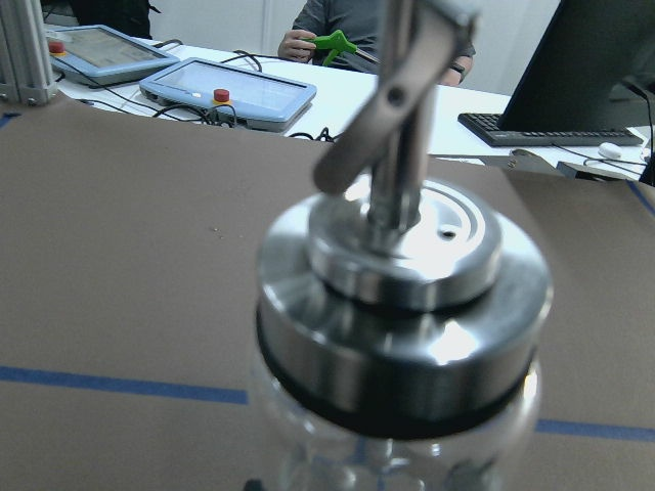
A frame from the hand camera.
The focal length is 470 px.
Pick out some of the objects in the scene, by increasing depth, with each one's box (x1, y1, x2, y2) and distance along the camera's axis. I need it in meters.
1. black computer monitor: [498, 0, 655, 131]; 0.643 m
2. black keyboard: [457, 114, 642, 147]; 1.022 m
3. white computer mouse: [598, 142, 622, 160]; 1.022 m

